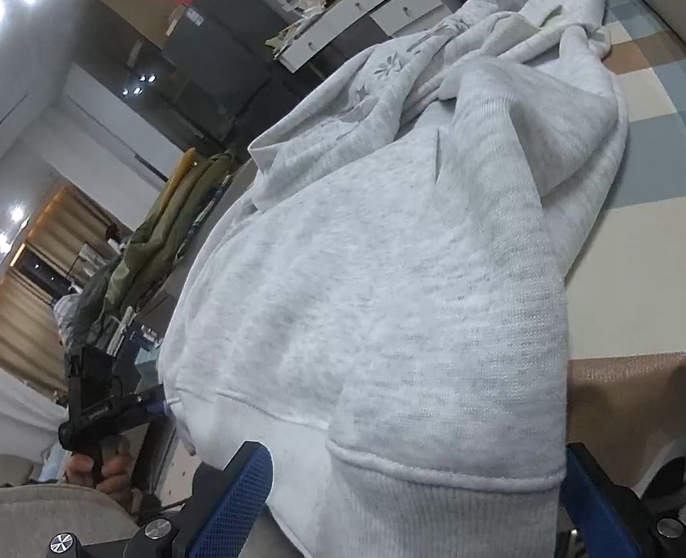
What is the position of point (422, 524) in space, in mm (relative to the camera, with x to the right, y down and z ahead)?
(18, 61, 81)

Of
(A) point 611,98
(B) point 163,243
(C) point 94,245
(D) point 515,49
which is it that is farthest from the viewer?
(C) point 94,245

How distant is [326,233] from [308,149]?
11.5 cm

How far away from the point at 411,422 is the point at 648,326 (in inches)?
2.75

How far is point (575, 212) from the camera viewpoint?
11.1cm

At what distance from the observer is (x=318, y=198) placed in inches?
10.33

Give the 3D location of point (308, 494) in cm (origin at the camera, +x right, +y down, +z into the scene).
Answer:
(-1.7, 8.4, 13.7)

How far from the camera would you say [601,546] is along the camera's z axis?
0.188 ft

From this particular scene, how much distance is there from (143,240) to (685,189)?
71.5 centimetres

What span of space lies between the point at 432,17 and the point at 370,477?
6.181 ft

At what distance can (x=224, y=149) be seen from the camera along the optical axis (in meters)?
2.718

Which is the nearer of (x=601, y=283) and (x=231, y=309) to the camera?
(x=601, y=283)

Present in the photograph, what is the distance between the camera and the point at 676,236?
8.6 centimetres

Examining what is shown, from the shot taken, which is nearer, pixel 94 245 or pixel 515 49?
pixel 515 49

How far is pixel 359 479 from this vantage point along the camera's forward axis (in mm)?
94

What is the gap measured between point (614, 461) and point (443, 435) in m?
0.059

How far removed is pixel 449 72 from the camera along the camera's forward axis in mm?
269

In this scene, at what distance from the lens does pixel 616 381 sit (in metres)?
0.079

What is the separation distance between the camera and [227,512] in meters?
0.083

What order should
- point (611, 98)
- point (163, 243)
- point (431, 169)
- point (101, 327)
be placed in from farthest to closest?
point (101, 327) → point (163, 243) → point (431, 169) → point (611, 98)

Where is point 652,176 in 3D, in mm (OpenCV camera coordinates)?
(110, -44, 106)

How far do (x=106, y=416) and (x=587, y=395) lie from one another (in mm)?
454

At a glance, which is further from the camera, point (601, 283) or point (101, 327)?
point (101, 327)
